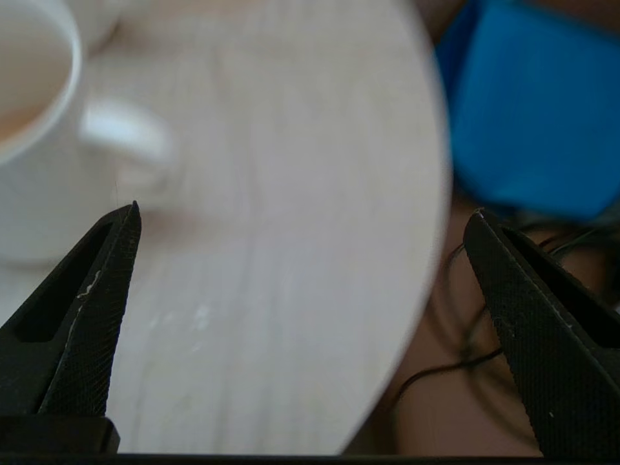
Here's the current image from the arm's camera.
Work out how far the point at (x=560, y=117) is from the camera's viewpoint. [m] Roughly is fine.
0.54
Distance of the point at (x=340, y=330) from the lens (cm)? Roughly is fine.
21
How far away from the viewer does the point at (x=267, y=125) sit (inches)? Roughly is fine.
10
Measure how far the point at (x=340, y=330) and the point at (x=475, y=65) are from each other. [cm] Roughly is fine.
44
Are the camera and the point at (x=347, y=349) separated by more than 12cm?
Yes.
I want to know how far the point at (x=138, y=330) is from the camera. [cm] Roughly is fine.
19
